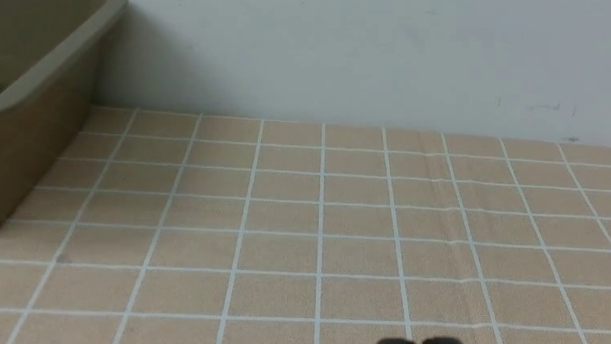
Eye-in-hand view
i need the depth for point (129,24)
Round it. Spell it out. fifty-seven centimetres
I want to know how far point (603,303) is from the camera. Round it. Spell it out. forty centimetres
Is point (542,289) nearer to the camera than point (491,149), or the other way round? point (542,289)
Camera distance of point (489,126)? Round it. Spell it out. fifty-nine centimetres
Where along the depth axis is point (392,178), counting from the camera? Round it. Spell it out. fifty-two centimetres
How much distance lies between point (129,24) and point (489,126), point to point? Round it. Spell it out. twenty-nine centimetres
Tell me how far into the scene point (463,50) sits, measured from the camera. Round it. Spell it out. fifty-six centimetres
